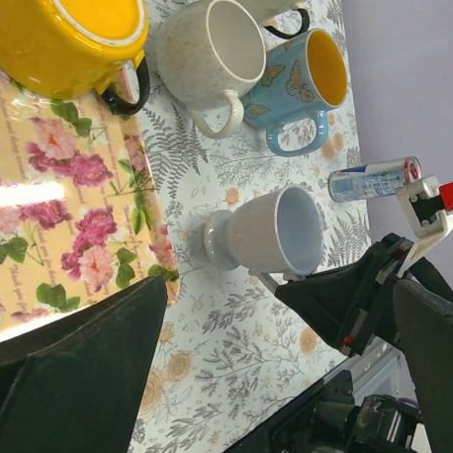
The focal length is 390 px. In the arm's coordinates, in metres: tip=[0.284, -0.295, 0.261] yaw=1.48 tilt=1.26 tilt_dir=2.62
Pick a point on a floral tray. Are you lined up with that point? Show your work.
Floral tray: at (70, 229)
Where the gripper would land, going straight down: (35, 295)
Error right in the picture ≈ 0.020 m
Error up in the picture ≈ 0.053 m
Picture right, in the arm's axes = (cos(yaw), sin(yaw)) = (cos(1.48), sin(1.48)) = (0.091, 0.996)
Picture up, in the arm's axes = (-sin(yaw), cos(yaw)) = (-0.996, 0.091)
Move = error right × picture right + error up × picture up = 0.020 × (0.091, 0.996) + 0.053 × (-0.996, 0.091) = (-0.051, 0.025) m
New position = tip + move = (0.284, -0.295) + (-0.051, 0.025) = (0.233, -0.270) m
Distance to move = √((-0.051)² + 0.025²) = 0.057 m
Lined up (within 0.02 m)? 0.057 ≥ 0.02, so no
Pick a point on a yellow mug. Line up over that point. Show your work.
Yellow mug: at (64, 48)
Where the gripper would land, going straight down: (35, 295)
Error right in the picture ≈ -0.027 m (as if seen from straight overhead; perspective puts the point's pixel right of the landing spot)
Error up in the picture ≈ 0.156 m
Picture right, in the arm's axes = (cos(yaw), sin(yaw)) = (cos(1.48), sin(1.48)) = (0.091, 0.996)
Picture up, in the arm's axes = (-sin(yaw), cos(yaw)) = (-0.996, 0.091)
Move = error right × picture right + error up × picture up = -0.027 × (0.091, 0.996) + 0.156 × (-0.996, 0.091) = (-0.158, -0.013) m
New position = tip + move = (0.284, -0.295) + (-0.158, -0.013) = (0.126, -0.308) m
Distance to move = √((-0.158)² + (-0.013)²) = 0.159 m
Already lined up (within 0.02 m)? 0.159 ≥ 0.02, so no
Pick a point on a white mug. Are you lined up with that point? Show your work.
White mug: at (273, 234)
Where the gripper would land, going straight down: (35, 295)
Error right in the picture ≈ 0.130 m
Error up in the picture ≈ 0.052 m
Picture right, in the arm's axes = (cos(yaw), sin(yaw)) = (cos(1.48), sin(1.48)) = (0.091, 0.996)
Picture up, in the arm's axes = (-sin(yaw), cos(yaw)) = (-0.996, 0.091)
Move = error right × picture right + error up × picture up = 0.130 × (0.091, 0.996) + 0.052 × (-0.996, 0.091) = (-0.040, 0.134) m
New position = tip + move = (0.284, -0.295) + (-0.040, 0.134) = (0.244, -0.161) m
Distance to move = √((-0.040)² + 0.134²) = 0.140 m
Lined up (within 0.02 m)? 0.140 ≥ 0.02, so no
